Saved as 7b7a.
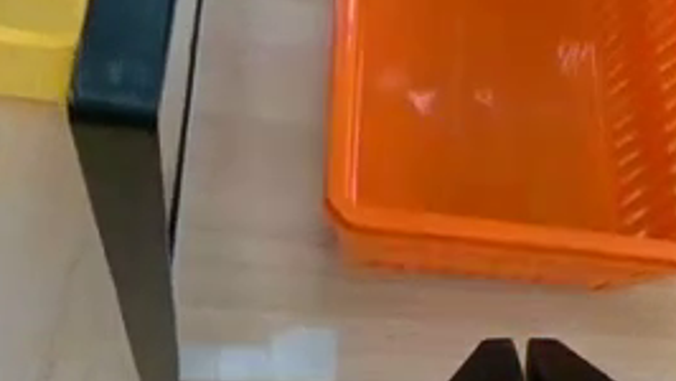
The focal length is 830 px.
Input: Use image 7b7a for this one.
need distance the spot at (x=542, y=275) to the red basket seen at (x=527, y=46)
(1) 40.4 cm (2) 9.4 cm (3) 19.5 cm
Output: 2
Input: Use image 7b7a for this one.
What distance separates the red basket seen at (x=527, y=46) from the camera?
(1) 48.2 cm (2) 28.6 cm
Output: 2
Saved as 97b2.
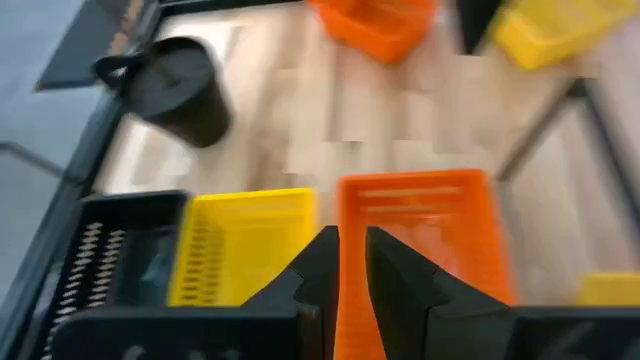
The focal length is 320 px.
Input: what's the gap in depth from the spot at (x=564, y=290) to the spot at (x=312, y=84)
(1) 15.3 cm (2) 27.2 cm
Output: 1
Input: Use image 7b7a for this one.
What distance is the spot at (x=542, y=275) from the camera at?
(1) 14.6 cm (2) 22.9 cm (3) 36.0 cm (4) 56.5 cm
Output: 2
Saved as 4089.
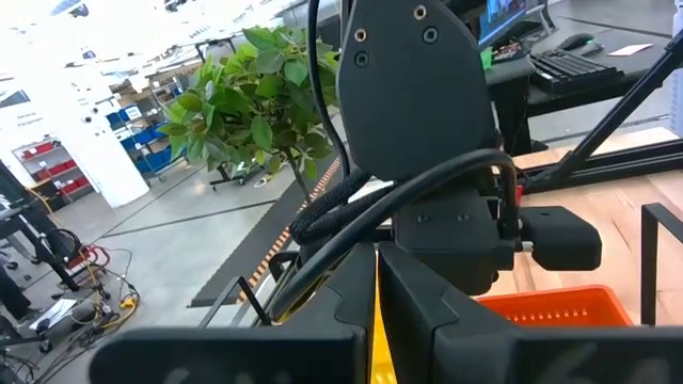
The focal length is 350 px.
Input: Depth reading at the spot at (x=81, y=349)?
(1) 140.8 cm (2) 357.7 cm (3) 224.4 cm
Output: 3
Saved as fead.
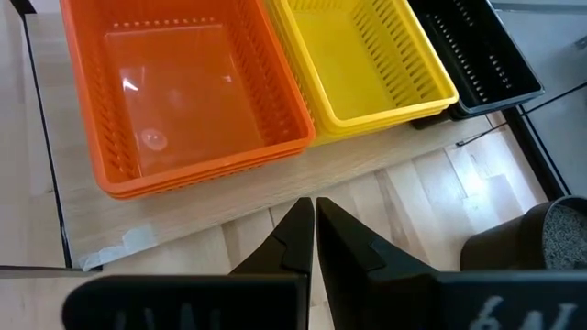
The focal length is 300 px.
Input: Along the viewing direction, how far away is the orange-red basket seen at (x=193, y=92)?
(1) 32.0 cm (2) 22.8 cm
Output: 2
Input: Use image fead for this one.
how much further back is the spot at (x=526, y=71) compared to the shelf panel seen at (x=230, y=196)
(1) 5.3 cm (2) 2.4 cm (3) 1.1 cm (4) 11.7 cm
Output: 1
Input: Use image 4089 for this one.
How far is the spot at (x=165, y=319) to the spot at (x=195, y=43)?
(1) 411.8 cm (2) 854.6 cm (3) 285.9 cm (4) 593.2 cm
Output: 1
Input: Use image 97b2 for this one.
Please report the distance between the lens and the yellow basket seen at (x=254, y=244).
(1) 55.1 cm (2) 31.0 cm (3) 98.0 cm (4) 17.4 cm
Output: 2
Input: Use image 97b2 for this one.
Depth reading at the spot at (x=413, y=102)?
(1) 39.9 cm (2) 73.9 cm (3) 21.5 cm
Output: 1
